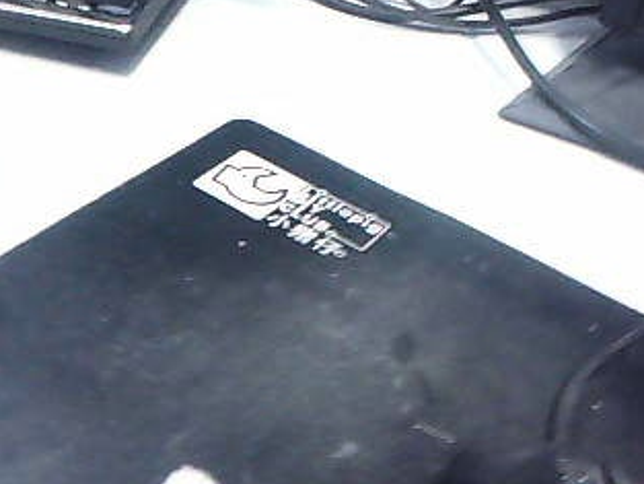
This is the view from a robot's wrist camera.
| range to the surface at (188, 474) | 26 cm. |
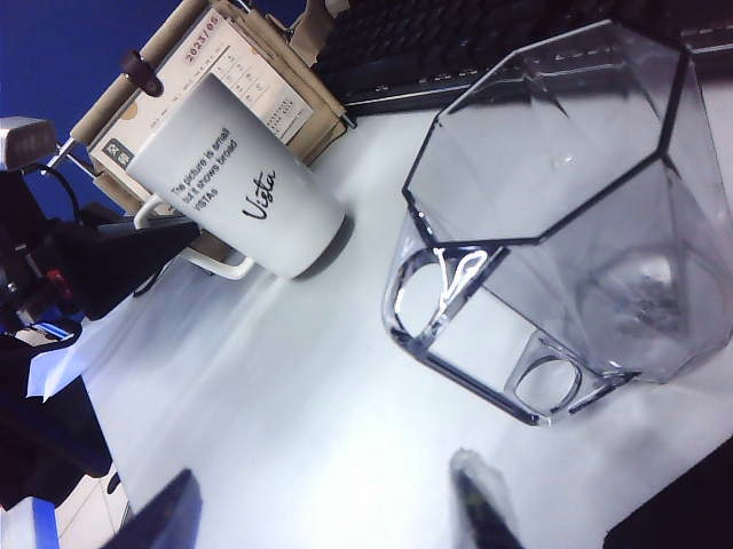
| range to the surface at (36, 375) | 55 cm. |
